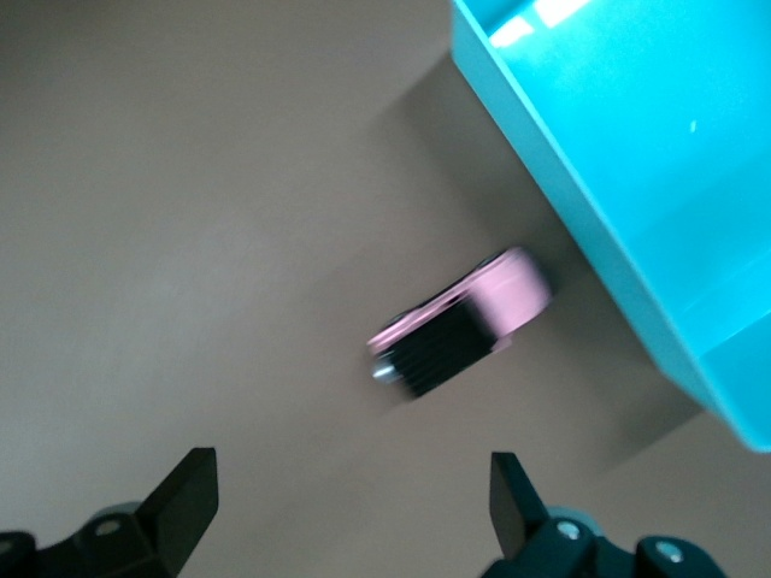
In the photo, the turquoise bin located at (630, 102) is found to the right of the gripper.
Along the tool axis, the turquoise bin located at (630, 102) sits beyond the tool tip by 191 millimeters.
In the eye-in-hand camera, the up/down gap between the gripper's aim and the turquoise bin located at (630, 102) is 175 millimeters up.
